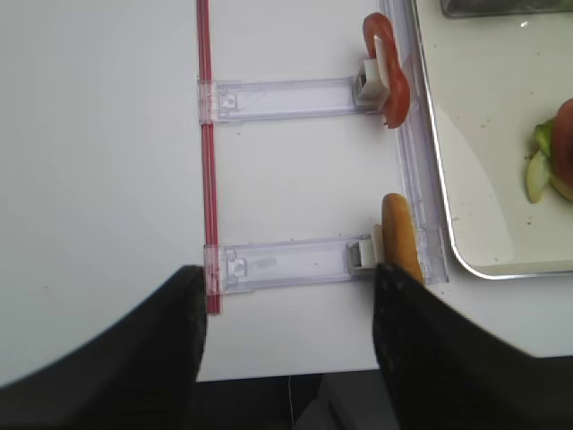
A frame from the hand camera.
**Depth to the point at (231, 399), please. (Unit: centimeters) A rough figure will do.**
34

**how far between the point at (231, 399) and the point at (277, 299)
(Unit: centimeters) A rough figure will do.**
8

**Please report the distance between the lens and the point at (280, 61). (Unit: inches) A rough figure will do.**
15

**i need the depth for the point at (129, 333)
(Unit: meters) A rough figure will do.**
0.08

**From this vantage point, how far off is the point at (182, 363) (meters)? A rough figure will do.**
0.10

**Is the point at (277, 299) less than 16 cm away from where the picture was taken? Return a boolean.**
false

